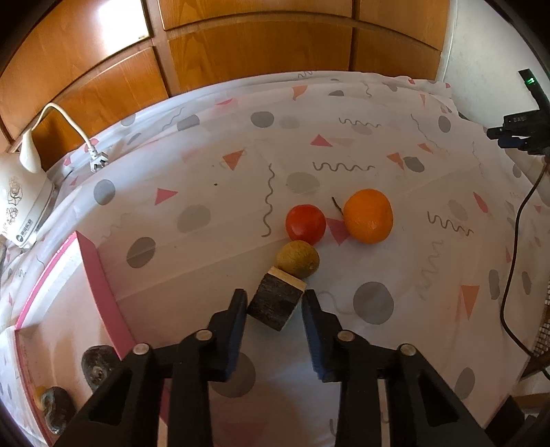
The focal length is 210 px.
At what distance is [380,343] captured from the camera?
0.11 m

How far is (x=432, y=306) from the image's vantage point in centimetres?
12.0

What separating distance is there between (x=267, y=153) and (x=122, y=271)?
18.5 cm

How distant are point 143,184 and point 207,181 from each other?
3.21 inches

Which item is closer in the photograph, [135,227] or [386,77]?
[135,227]

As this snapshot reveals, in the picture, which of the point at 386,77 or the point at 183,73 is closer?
the point at 183,73

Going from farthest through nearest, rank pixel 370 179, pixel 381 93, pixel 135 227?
pixel 381 93
pixel 370 179
pixel 135 227

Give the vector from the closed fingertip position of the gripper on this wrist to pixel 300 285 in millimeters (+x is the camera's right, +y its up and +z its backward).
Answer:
(15, 11, 22)

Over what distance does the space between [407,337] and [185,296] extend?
0.511 ft

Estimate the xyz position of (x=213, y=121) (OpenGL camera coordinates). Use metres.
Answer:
(-0.076, 0.150, -0.230)

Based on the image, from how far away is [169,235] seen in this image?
0.16m

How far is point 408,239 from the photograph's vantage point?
153mm

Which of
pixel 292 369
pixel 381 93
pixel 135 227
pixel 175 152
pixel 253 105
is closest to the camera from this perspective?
pixel 292 369

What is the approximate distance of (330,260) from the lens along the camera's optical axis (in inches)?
5.77

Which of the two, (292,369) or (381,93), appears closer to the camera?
(292,369)

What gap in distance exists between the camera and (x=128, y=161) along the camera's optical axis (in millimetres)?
195

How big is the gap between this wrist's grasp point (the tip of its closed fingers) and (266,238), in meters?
0.05

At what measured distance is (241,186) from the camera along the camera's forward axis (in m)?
0.19

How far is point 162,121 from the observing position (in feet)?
0.88

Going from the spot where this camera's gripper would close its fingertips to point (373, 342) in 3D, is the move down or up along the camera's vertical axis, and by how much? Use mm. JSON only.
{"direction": "down", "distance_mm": 31}

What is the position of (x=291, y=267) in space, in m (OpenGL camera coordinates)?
(0.011, -0.017, -0.125)

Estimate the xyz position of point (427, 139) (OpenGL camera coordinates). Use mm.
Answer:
(245, 160, -241)

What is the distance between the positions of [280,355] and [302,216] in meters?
0.09

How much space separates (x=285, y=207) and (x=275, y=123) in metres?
0.14

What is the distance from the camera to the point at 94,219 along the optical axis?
0.581 ft

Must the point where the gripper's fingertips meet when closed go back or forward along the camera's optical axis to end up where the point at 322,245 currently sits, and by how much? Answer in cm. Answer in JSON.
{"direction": "forward", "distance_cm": 2.3}

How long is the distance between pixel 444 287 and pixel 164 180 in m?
0.28
